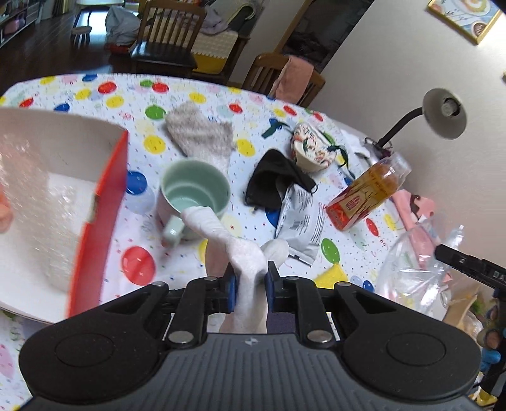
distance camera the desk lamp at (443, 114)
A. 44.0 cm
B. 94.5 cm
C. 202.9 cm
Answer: A. 44.0 cm
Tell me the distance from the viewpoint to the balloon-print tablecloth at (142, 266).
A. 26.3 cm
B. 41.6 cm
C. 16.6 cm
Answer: A. 26.3 cm
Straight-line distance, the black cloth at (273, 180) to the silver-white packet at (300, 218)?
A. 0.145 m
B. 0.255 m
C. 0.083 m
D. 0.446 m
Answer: C. 0.083 m
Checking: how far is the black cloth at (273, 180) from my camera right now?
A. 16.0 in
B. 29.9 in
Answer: A. 16.0 in
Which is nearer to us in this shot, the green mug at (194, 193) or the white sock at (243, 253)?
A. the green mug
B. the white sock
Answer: B. the white sock
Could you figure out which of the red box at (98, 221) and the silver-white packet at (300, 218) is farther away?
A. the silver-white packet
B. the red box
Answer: A. the silver-white packet
